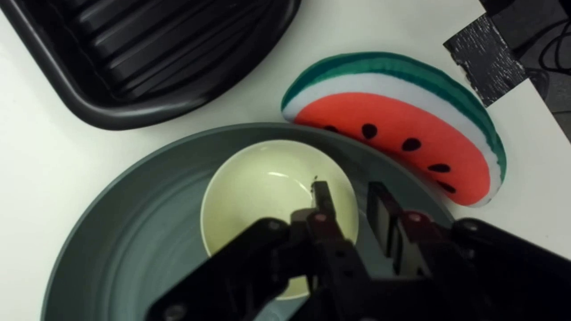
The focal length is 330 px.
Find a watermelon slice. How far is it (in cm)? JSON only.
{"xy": [373, 96], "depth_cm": 16.4}
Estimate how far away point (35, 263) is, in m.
0.217
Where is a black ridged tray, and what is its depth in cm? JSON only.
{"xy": [139, 58], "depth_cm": 20.6}
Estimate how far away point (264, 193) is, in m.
0.180
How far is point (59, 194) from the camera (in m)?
0.214
